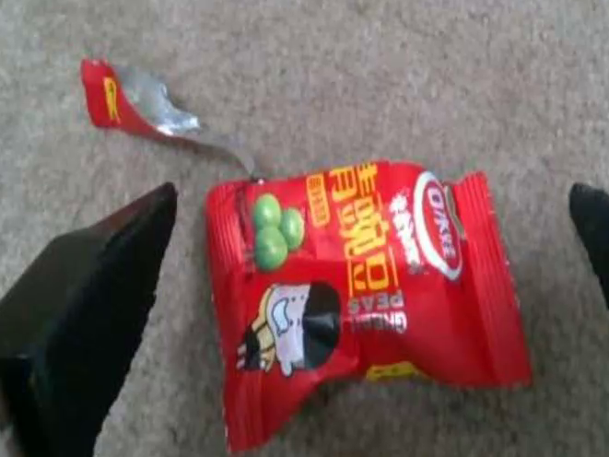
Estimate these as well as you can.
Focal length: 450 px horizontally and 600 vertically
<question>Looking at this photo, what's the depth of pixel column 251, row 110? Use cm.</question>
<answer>roughly 14.5 centimetres</answer>
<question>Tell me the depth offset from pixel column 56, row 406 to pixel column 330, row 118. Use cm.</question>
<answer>roughly 6.6 centimetres</answer>
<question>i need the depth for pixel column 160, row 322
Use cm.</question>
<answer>roughly 13.3 centimetres</answer>
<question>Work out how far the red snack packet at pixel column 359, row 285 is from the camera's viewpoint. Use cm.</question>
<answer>roughly 10.9 centimetres</answer>
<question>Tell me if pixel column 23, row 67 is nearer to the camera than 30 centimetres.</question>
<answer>yep</answer>
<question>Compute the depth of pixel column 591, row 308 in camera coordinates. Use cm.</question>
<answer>roughly 12.2 centimetres</answer>
